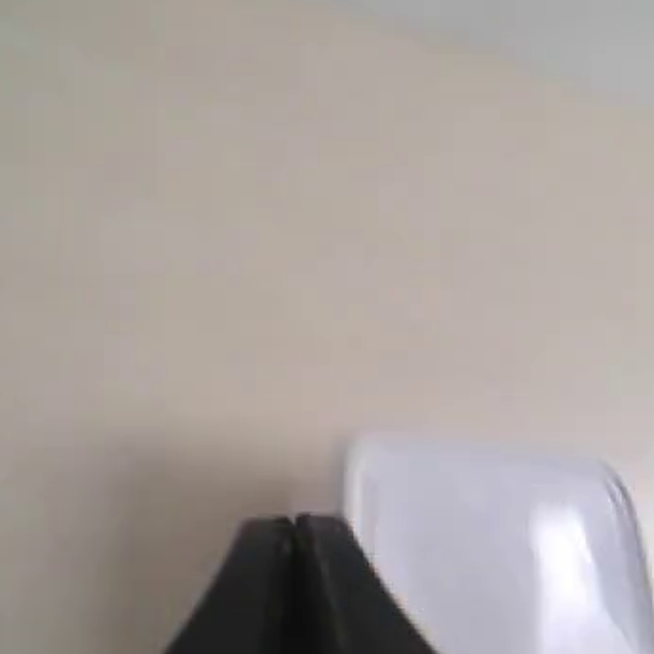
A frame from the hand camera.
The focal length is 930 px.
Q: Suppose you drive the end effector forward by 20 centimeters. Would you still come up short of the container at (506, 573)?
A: yes
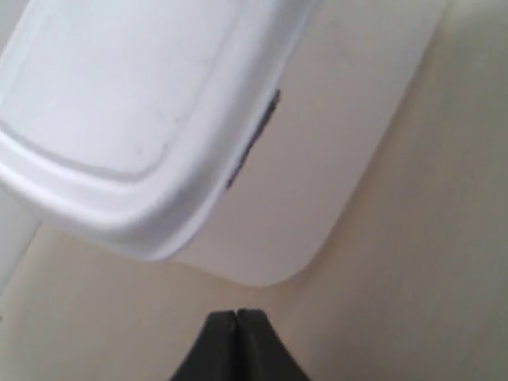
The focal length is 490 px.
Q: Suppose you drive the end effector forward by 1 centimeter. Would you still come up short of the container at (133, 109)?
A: yes
